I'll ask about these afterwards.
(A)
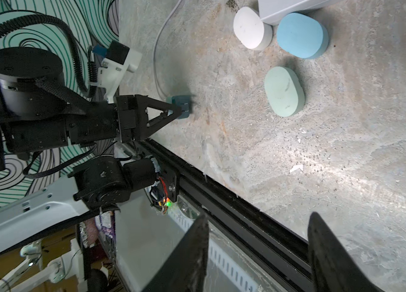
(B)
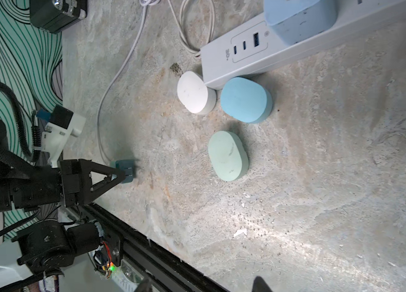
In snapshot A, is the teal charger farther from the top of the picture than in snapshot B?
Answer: no
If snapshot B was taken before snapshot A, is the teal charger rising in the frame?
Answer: yes
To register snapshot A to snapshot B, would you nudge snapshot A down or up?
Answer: down
